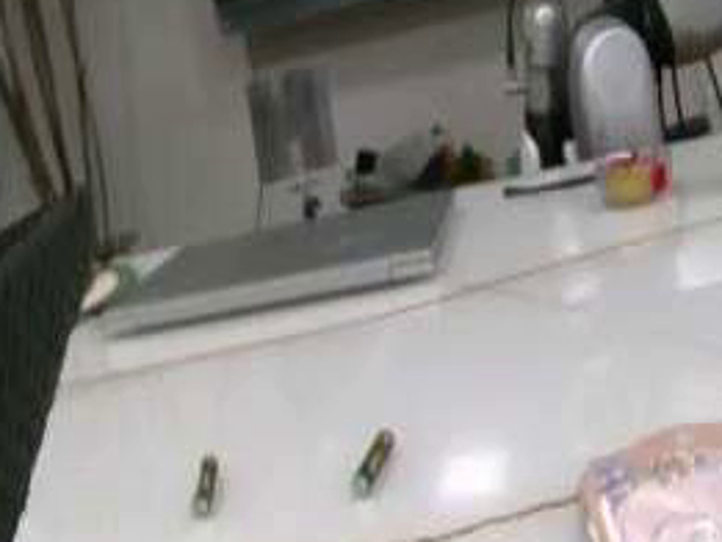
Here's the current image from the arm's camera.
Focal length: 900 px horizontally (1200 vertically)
**What's the depth to the spot at x=612, y=225? (in feet)**
2.4

**Tell me the distance from the viewpoint to the spot at x=515, y=366. (in feet)**
1.9

**Is the spot at x=427, y=233 more in the foreground than the spot at x=84, y=73? Return a boolean.**
true

**dist the spot at x=31, y=31 to the spot at x=103, y=167? (in feet)**
1.3

**Camera-to-spot at x=31, y=31 range? (in feet)**
8.4

**How far is the spot at x=103, y=167 from where the picture was taken? (in feet)**
9.3

**How far away from the viewer does the spot at x=327, y=172 sit? (in feet)**
7.3

